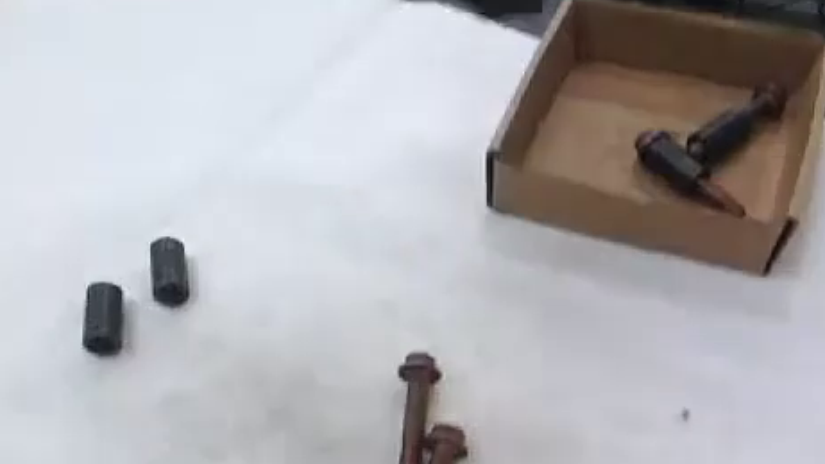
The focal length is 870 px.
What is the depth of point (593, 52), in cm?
55.1
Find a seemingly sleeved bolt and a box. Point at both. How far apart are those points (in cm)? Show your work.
Seemingly sleeved bolt: pixel (421, 375), depth ≈ 40.0 cm
Box: pixel (620, 70), depth ≈ 54.9 cm
Offset across the image ≈ 22.2 cm
Depth offset = 54.9 − 40.0 = 14.9 cm
Distance = √(offset across the image² + depth offset²) = √(22.2² + 14.9²) = 26.7 cm
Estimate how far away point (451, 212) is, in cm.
48.0
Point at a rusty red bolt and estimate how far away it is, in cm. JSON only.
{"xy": [446, 439], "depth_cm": 37.8}
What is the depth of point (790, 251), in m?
0.46
